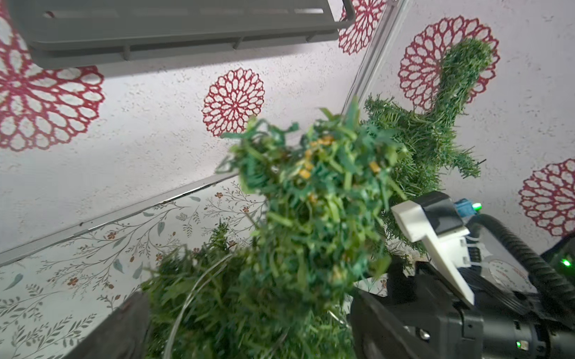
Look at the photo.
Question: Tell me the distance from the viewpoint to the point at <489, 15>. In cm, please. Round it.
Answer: 55 centimeters

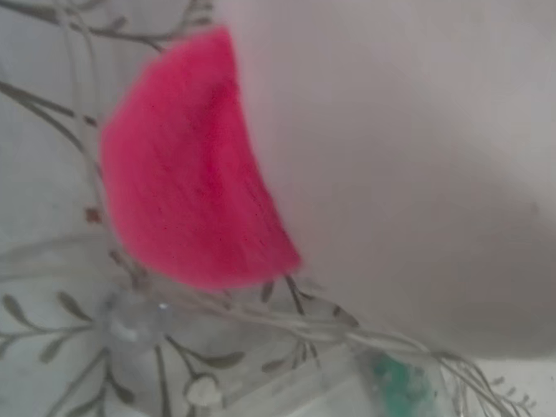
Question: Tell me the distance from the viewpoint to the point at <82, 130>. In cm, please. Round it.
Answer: 11 centimeters

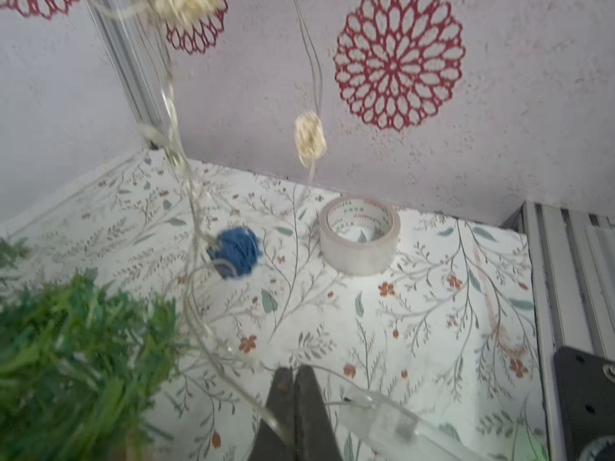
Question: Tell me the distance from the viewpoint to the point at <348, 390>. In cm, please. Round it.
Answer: 28 centimeters

